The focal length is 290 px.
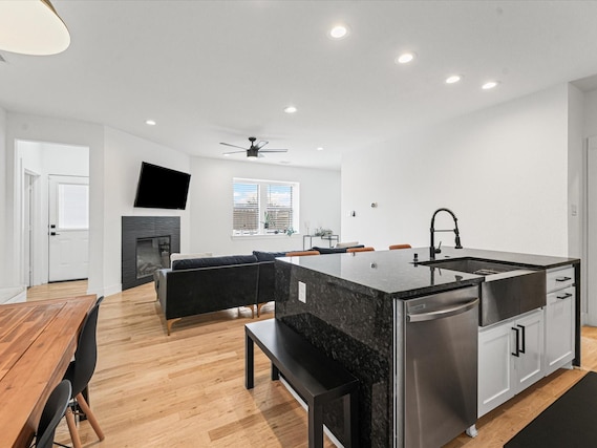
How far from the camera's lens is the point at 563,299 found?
227cm

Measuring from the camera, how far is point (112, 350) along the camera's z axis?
273 centimetres

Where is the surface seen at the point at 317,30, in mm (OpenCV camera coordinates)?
(144, -1522, 2275)

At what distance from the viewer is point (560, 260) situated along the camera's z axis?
235 centimetres

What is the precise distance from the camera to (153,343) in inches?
115

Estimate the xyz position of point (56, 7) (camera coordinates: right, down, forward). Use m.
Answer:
(-1.69, -1.51, 1.92)

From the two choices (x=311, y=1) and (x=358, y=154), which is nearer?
(x=311, y=1)

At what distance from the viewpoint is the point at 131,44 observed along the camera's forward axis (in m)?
2.37

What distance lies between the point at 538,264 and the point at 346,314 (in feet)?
5.20

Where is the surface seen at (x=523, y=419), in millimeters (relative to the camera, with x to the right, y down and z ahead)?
(1403, 1224, 1872)

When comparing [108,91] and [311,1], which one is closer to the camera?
[311,1]

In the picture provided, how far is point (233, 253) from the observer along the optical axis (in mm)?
7388

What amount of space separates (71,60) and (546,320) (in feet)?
14.8

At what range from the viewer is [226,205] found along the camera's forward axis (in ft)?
24.0

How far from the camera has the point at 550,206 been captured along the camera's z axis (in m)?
3.42

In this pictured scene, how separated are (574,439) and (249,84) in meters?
3.43

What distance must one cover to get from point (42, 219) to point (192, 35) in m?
5.40

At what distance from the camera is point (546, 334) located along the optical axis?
7.01 feet

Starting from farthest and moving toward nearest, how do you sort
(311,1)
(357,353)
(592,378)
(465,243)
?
1. (465,243)
2. (311,1)
3. (357,353)
4. (592,378)

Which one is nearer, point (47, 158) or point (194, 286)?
point (194, 286)

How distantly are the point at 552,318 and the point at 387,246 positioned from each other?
3.36 m

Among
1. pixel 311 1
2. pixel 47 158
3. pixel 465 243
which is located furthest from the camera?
pixel 47 158

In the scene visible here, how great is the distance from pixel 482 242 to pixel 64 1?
4.95 m
